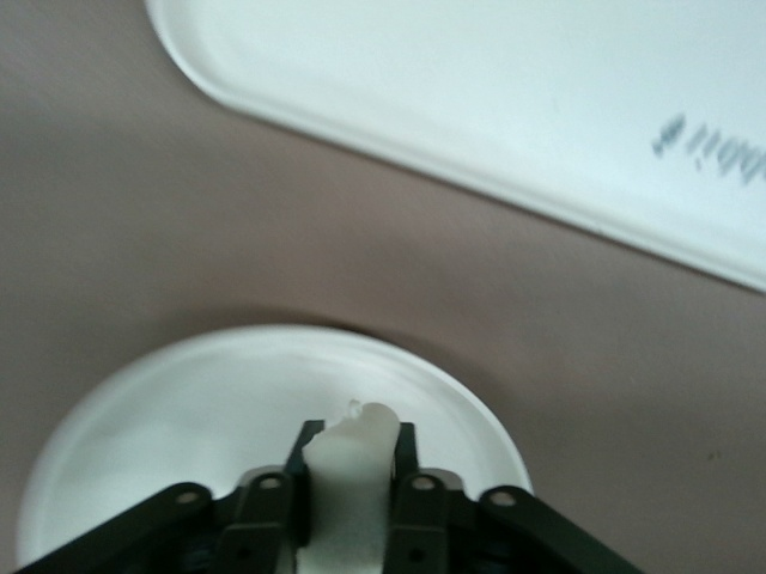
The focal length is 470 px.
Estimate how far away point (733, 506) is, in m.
0.229
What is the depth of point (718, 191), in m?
0.185
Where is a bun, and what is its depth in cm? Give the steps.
Location: (353, 474)
Endpoints: (310, 486), (389, 491)
Size in the image = sqrt((389 - 310)^2 + (491 - 486)^2) = 79 px
True size ≈ 2.1 cm
Depth = focal length * true size / size in the image = 470 * 2.1 / 79 = 12.5 cm
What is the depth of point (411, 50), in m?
0.161
